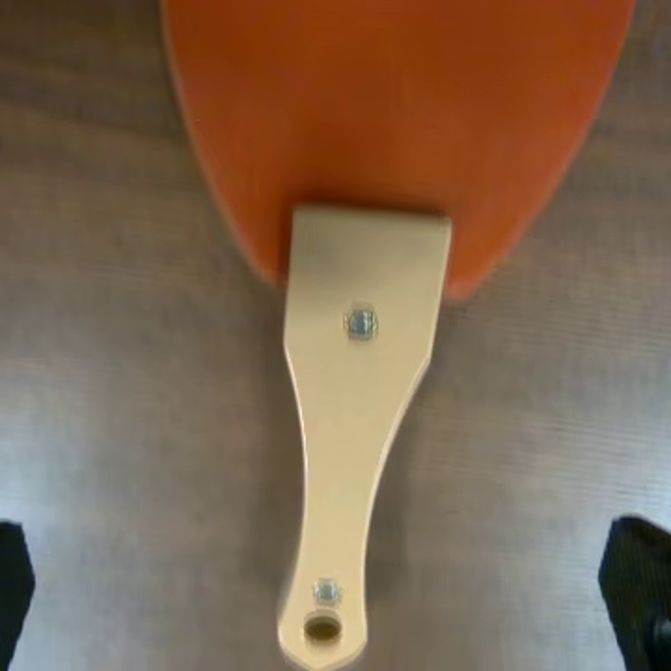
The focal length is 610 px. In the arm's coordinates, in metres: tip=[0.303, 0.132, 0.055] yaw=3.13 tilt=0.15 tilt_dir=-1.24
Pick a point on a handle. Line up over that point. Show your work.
Handle: pixel (366, 254)
Where the gripper would land: (327, 414)
Error right in the image ≈ 0.008 m
Error up in the image ≈ 0.038 m
Image right, in the arm's axes = (cos(yaw), sin(yaw)) = (cos(3.13), sin(3.13)) = (-1.000, 0.012)
Image up, in the arm's axes = (-sin(yaw), cos(yaw)) = (-0.012, -1.000)
Move = error right * image right + error up * image up = 0.008 * (-1.000, 0.012) + 0.038 * (-0.012, -1.000) = (-0.008, -0.038) m
Goal = tip + move = (0.303, 0.132) + (-0.008, -0.038) = (0.295, 0.094) m
Length of the move = sqrt((-0.008)^2 + (-0.038)^2) = 0.039 m
Lined up to begin with (within 0.02 m)? 0.039 >= 0.02, so no
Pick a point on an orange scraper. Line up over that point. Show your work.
Orange scraper: pixel (386, 114)
Where the gripper would land: (327, 414)
Error right in the image ≈ 0.011 m
Error up in the image ≈ 0.067 m
Image right, in the arm's axes = (cos(yaw), sin(yaw)) = (cos(3.13), sin(3.13)) = (-1.000, 0.012)
Image up, in the arm's axes = (-sin(yaw), cos(yaw)) = (-0.012, -1.000)
Move = error right * image right + error up * image up = 0.011 * (-1.000, 0.012) + 0.067 * (-0.012, -1.000) = (-0.012, -0.067) m
Goal = tip + move = (0.303, 0.132) + (-0.012, -0.067) = (0.291, 0.065) m
Length of the move = sqrt((-0.012)^2 + (-0.067)^2) = 0.068 m
Lined up to begin with (within 0.02 m)? 0.068 >= 0.02, so no
